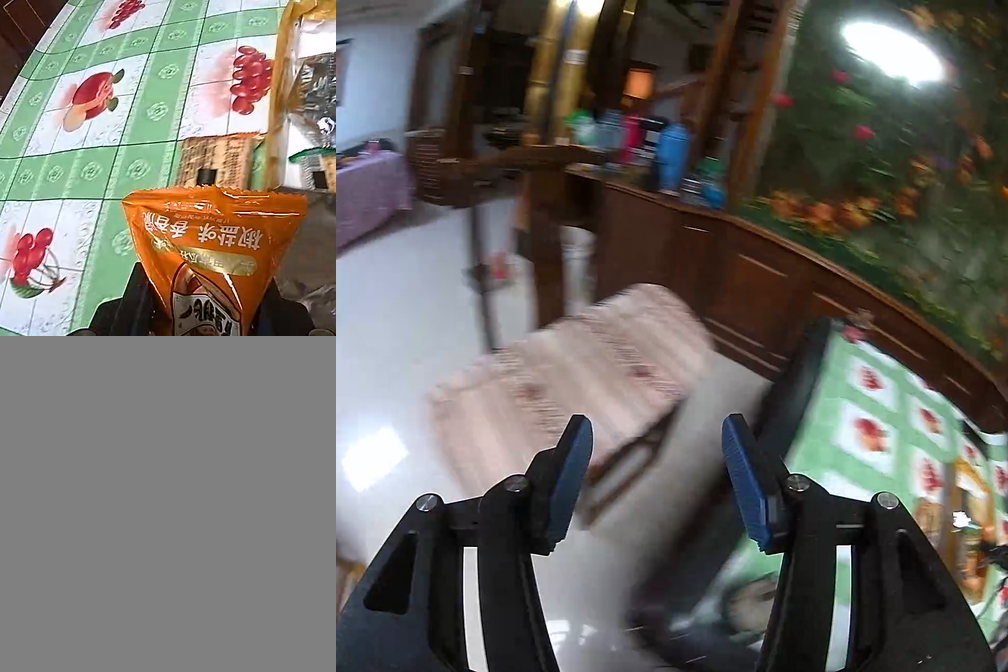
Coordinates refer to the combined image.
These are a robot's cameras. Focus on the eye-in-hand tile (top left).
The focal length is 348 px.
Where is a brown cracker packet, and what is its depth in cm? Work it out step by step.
Location: (218, 159)
Edge pixels: (179, 157), (252, 161)
Apparent size = √((252 − 179)² + (161 − 157)²) = 73 px
True size ≈ 5.9 cm
Depth = focal length × true size / apparent size = 348 × 5.9 / 73 = 28.1 cm
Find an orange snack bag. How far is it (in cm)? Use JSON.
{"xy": [212, 252], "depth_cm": 9.7}
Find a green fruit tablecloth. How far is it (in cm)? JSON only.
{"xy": [133, 89], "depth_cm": 36.4}
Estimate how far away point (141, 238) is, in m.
0.106
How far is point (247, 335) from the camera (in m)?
0.093
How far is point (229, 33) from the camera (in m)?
0.365
